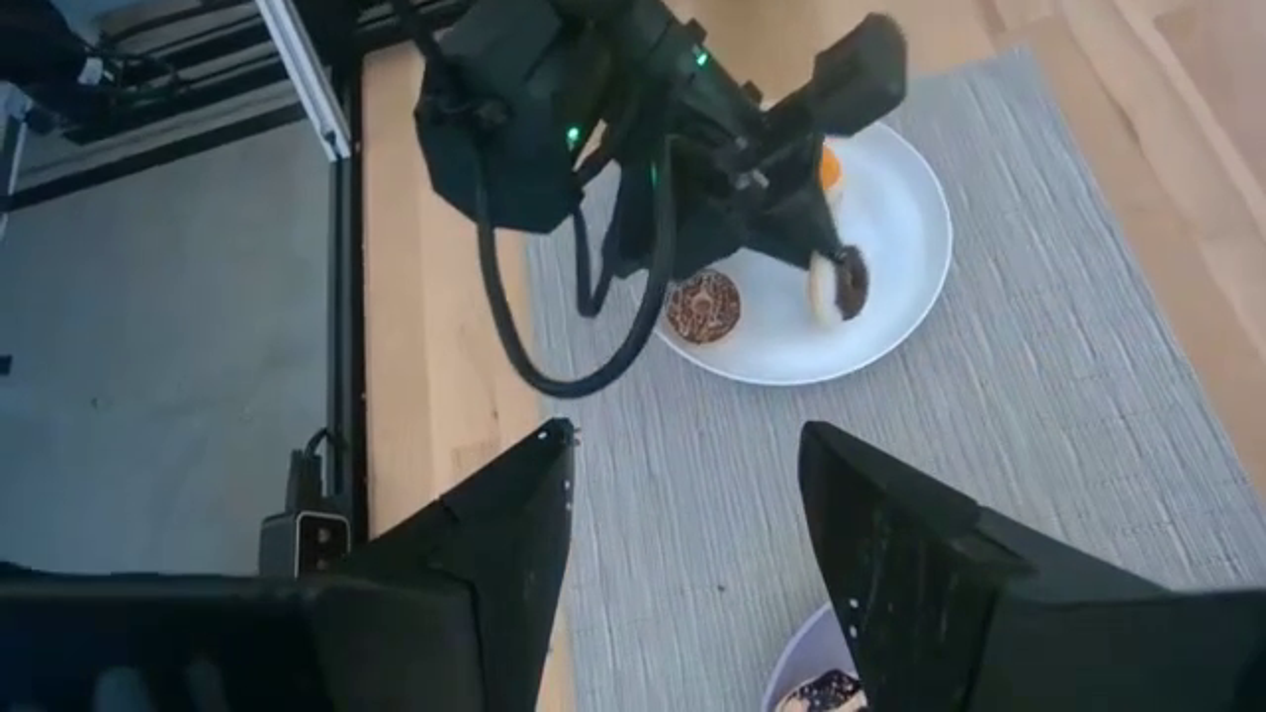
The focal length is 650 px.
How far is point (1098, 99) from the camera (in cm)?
40.7
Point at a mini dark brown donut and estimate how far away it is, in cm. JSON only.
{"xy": [705, 305], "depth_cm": 39.3}
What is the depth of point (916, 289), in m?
0.378
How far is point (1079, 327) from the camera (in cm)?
36.4
